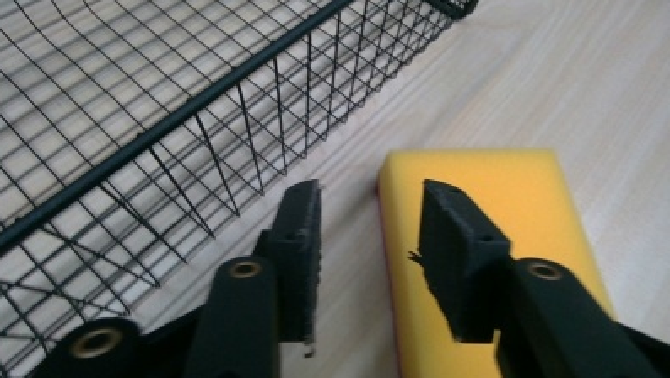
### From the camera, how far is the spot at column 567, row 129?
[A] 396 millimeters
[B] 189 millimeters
B

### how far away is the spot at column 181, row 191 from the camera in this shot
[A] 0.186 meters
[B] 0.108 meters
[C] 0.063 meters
B

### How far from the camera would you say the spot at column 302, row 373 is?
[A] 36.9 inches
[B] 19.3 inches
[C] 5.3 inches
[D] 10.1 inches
C

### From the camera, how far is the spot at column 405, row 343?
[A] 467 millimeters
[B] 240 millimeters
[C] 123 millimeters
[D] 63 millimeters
C

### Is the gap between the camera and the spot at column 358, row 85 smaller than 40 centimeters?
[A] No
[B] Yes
B

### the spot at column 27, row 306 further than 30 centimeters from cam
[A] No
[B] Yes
A

